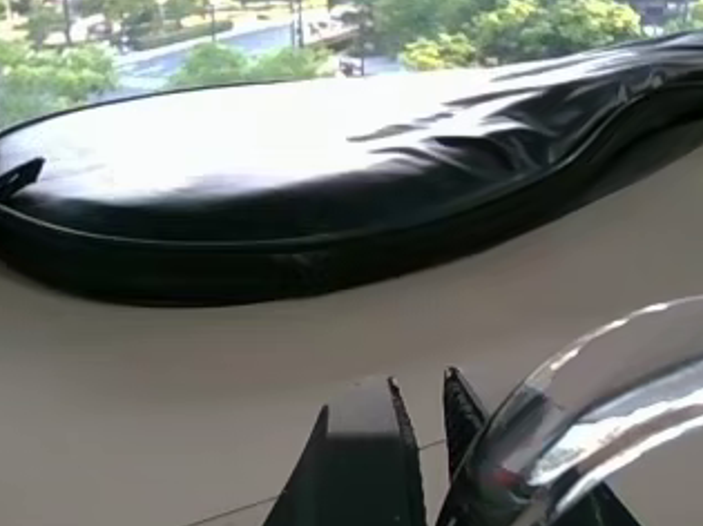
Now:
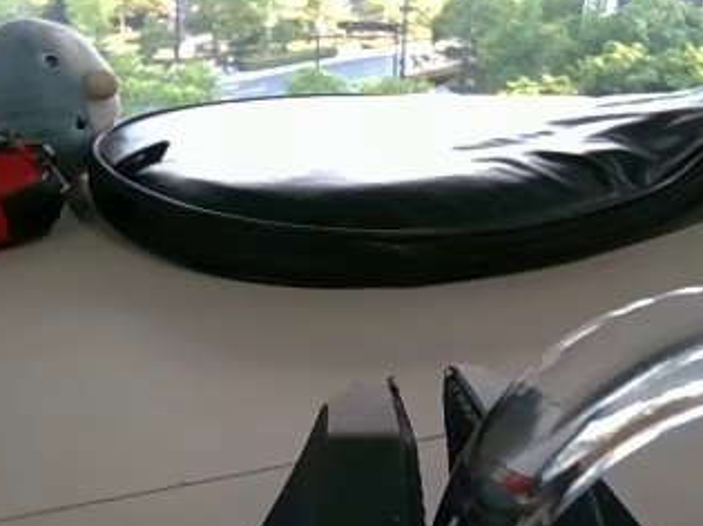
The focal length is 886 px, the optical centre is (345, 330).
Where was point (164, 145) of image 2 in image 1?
[38, 162]
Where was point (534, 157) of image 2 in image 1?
[433, 143]
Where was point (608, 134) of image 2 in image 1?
[506, 113]
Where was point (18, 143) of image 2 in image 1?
out of view
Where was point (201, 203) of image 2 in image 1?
[83, 226]
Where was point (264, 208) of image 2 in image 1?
[152, 226]
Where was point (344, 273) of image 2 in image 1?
[245, 289]
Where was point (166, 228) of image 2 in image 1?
[47, 256]
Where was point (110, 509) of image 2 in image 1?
out of view
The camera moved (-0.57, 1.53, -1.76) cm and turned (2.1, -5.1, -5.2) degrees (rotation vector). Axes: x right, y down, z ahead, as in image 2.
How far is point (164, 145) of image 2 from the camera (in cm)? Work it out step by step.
Match in image 1: (38, 162)
Lens distortion: small
Without the rotation = (38, 162) rotated by (-2.1, 5.1, 5.2) degrees = (140, 177)
Disparity in y = 177 - 145 = 32 px
Pixels from centre = 177 - 330 = -153 px
Depth = (focal length * move down - pixels from centre * move ahead) / disparity = (886 * 1.53 - (-153) * (-1.76)) / 32 = (1355.58 - 269.28) / 32 = 1086.3 / 32 = 33.9 cm
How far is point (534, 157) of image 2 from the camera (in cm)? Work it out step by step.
Match in image 1: (433, 143)
Lens distortion: small
Without the rotation = (433, 143) rotated by (-2.1, 5.1, 5.2) degrees = (528, 187)
Disparity in y = 187 - 157 = 30 px
Pixels from centre = 187 - 330 = -143 px
Depth = (focal length * move down - pixels from centre * move ahead) / disparity = (886 * 1.53 - (-143) * (-1.76)) / 30 = (1355.58 - 251.68) / 30 = 1103.9 / 30 = 36.8 cm
